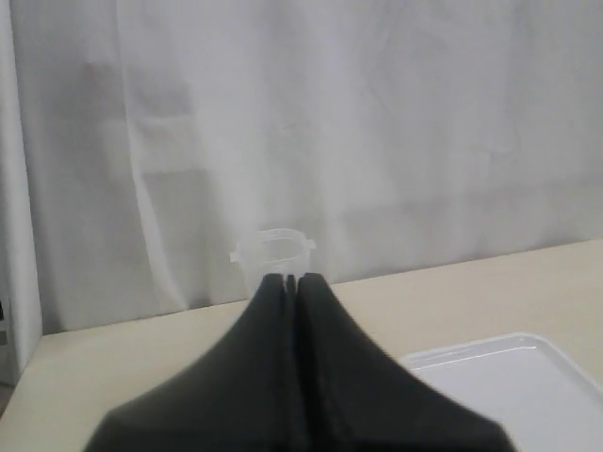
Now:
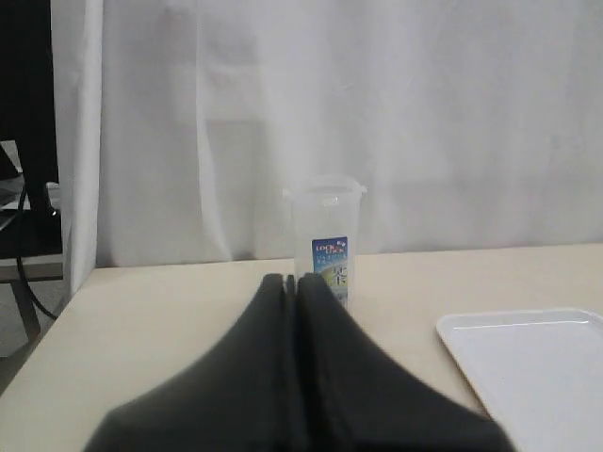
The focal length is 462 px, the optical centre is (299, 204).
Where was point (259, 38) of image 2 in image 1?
[191, 86]
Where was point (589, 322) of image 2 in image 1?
[537, 347]
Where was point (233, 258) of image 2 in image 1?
[189, 307]
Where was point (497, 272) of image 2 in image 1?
[449, 293]
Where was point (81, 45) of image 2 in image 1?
out of view
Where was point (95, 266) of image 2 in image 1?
[43, 333]
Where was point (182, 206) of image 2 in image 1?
[128, 262]
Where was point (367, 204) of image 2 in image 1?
[320, 237]
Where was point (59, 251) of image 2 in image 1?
[2, 319]
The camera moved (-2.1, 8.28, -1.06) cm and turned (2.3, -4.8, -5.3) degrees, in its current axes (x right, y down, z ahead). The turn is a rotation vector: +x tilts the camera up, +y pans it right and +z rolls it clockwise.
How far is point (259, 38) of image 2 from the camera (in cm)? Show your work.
In image 1: (191, 86)
Lens distortion: small
Corrected for the turn = (191, 86) rotated by (-2.3, 4.8, 5.3) degrees = (242, 100)
Disparity in y = 100 - 38 = 62 px
Pixels from centre = 100 - 204 = -104 px
Depth = (focal length × move down - pixels from centre × move ahead) / disparity = (462 × 8.28 - (-104) × (-1.06)) / 62 = (3825.36 - 110.24) / 62 = 3715.12 / 62 = 59.9 cm
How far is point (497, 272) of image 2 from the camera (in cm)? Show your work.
In image 1: (449, 293)
Lens distortion: small
Corrected for the turn = (449, 293) rotated by (-2.3, 4.8, 5.3) degrees = (484, 331)
Disparity in y = 331 - 272 = 59 px
Pixels from centre = 331 - 204 = 127 px
Depth = (focal length × move down - pixels from centre × move ahead) / disparity = (462 × 8.28 - 127 × (-1.06)) / 59 = (3825.36 - (-134.62)) / 59 = 3959.98 / 59 = 67.1 cm
